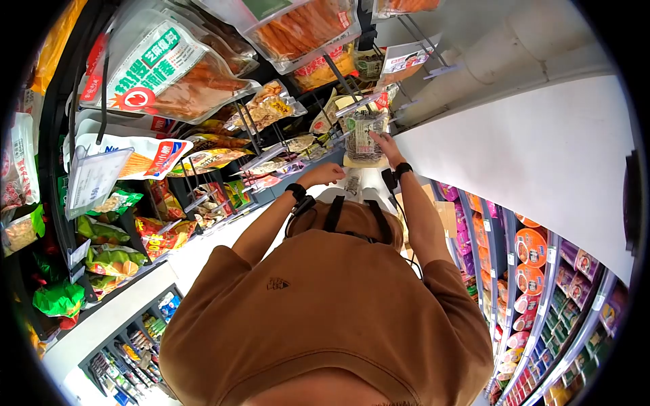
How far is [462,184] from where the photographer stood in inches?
23.52

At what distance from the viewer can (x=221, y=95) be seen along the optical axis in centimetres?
26.9

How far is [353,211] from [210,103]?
434 millimetres

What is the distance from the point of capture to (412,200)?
46.0 cm

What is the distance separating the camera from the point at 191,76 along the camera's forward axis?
18.5 centimetres

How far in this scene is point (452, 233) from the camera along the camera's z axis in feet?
3.463

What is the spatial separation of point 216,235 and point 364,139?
1.388 m

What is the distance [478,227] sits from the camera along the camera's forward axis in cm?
91.4

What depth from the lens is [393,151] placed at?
1.943 ft

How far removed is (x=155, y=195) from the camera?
0.553m

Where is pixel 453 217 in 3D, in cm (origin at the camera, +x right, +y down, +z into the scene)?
(75.8, 8.9, 102.9)

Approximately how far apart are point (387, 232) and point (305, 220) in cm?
22.0

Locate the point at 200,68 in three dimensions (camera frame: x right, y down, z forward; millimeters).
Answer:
(-146, -161, 183)

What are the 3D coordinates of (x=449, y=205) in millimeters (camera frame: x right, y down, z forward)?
(727, 17, 1025)

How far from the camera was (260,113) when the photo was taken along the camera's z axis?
1.425ft

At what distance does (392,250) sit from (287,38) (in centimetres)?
41.9
